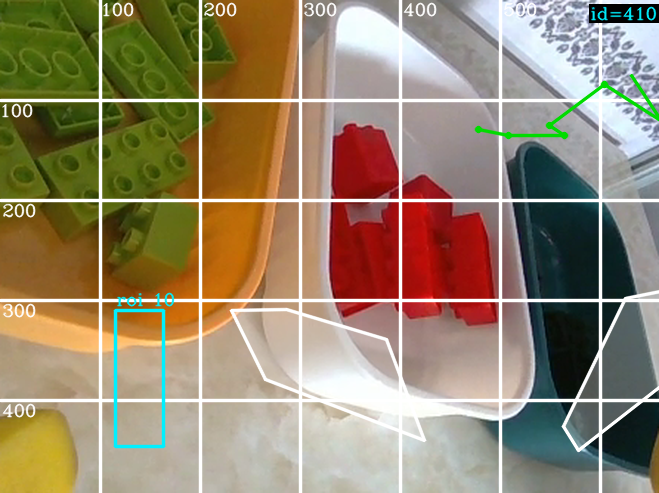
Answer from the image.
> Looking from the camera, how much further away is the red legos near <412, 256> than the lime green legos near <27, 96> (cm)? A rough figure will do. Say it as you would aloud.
ten centimetres
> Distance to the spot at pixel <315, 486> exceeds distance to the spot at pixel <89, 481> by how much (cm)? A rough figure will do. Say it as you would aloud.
six centimetres
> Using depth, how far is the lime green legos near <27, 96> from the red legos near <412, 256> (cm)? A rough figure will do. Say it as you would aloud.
twenty centimetres
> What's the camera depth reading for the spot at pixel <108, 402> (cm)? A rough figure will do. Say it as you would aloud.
twenty-four centimetres
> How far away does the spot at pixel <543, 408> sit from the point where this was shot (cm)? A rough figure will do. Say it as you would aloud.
thirty-four centimetres
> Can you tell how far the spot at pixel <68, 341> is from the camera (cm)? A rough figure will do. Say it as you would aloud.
twenty-one centimetres
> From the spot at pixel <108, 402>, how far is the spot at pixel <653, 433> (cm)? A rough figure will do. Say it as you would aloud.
thirty-eight centimetres
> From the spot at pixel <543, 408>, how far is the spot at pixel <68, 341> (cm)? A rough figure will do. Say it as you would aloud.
twenty-six centimetres
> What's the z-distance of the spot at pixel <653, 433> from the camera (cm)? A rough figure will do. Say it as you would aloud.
forty-two centimetres
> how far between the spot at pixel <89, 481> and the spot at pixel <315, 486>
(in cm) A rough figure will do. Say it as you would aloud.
eleven centimetres
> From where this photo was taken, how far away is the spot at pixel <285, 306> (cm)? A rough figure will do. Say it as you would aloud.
twenty-seven centimetres
